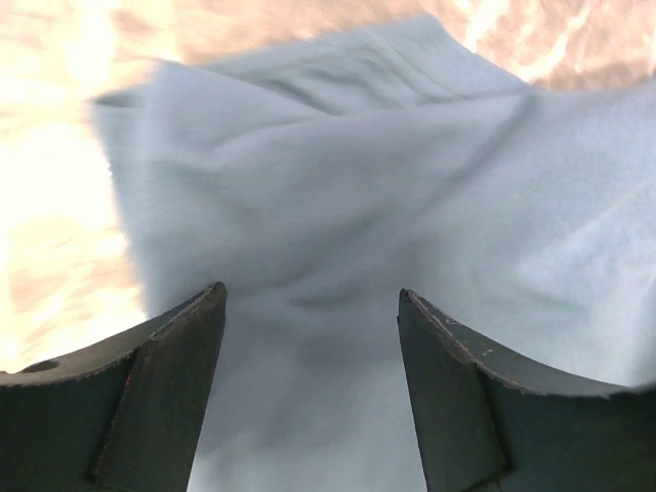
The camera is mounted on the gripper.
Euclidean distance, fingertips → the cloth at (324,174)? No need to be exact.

Roughly 2 in

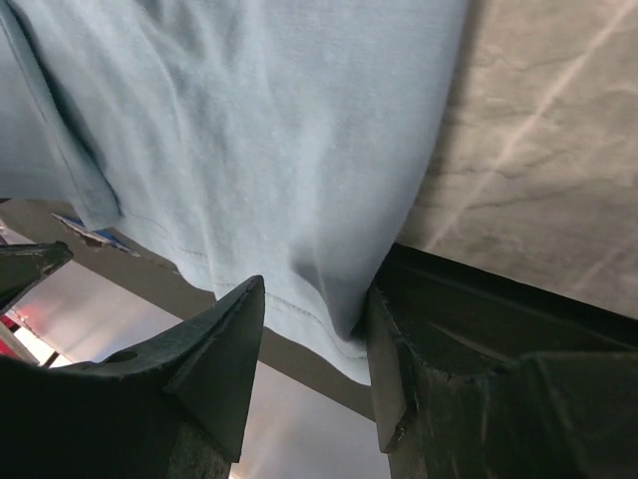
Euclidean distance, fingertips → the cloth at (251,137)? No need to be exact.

Roughly 2 in

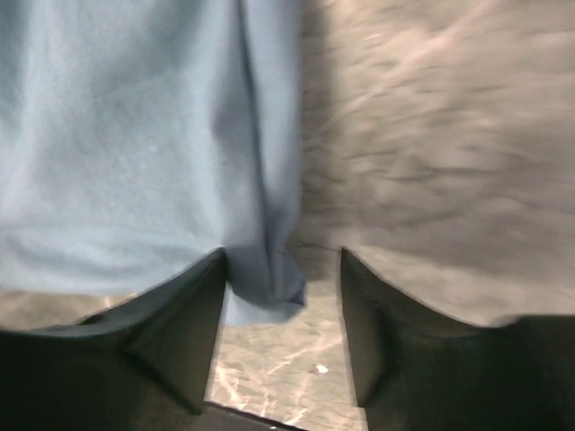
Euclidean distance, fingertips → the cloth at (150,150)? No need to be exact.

Roughly 3 in

